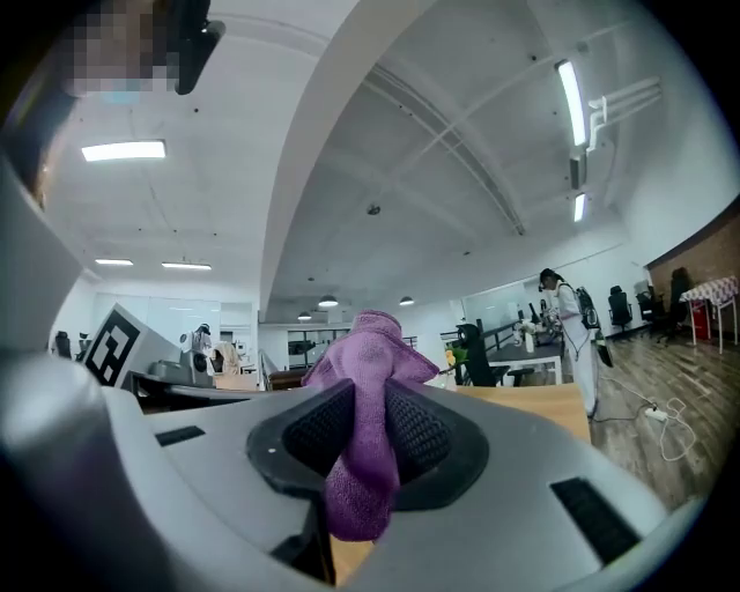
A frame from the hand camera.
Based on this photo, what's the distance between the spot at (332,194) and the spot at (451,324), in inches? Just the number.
229.0
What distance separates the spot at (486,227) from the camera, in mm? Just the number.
4124
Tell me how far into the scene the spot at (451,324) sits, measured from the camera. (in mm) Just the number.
6156
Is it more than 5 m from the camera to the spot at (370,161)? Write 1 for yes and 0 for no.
0
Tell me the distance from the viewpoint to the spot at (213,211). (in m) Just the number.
2.666
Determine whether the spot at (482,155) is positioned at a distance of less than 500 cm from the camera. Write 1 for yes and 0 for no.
1
